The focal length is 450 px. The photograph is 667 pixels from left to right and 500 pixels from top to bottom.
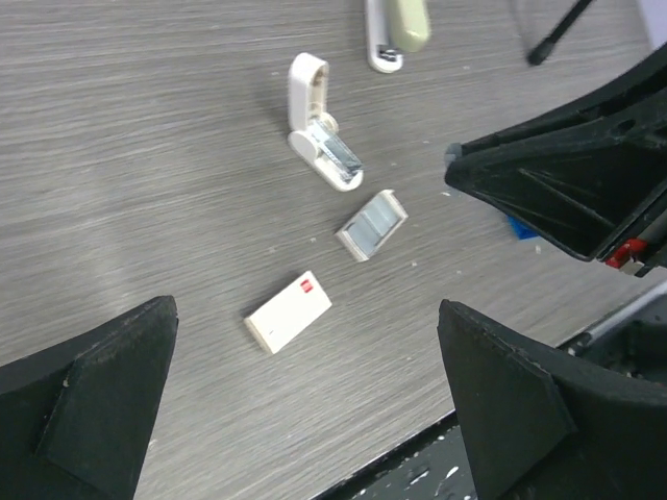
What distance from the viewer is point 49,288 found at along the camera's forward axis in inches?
9.93

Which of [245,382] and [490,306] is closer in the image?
[245,382]

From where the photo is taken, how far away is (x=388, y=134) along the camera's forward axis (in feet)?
1.279

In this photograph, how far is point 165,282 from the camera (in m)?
0.284

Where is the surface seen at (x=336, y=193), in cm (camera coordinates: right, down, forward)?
(0.2, -4.5, 35.7)

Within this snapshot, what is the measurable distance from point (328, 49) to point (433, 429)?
0.326 m

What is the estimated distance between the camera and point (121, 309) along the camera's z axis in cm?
26.9

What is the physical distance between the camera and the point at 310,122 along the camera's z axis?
0.325 meters

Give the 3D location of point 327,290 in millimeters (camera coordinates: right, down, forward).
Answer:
(-5, 30, 340)

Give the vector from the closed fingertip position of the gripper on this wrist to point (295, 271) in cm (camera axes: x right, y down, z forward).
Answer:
(-1.8, -0.3, 18.1)

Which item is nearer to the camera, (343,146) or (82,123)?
(82,123)

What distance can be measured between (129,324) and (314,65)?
0.220 meters

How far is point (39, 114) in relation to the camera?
0.262 meters

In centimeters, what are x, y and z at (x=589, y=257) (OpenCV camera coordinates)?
(12.1, 0.4, 21.7)

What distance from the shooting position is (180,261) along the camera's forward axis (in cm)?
29.1

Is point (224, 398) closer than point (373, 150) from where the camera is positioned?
Yes

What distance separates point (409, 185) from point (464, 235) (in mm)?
73

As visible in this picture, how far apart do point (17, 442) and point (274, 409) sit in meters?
0.254

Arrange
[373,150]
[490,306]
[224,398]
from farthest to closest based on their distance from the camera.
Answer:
[490,306]
[373,150]
[224,398]

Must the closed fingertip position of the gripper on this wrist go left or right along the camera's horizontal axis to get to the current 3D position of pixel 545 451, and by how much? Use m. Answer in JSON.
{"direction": "right", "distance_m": 0.048}

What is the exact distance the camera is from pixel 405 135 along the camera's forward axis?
400 millimetres

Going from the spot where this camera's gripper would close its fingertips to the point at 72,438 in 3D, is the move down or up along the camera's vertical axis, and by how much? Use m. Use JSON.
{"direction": "down", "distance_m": 0.017}

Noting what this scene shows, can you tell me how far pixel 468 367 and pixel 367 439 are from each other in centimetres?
24.5

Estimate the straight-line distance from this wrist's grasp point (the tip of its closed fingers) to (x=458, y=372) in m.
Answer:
0.052

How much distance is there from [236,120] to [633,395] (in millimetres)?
303

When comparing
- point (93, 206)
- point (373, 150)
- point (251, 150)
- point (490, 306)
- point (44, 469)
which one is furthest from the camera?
point (490, 306)

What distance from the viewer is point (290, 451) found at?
30.9 cm
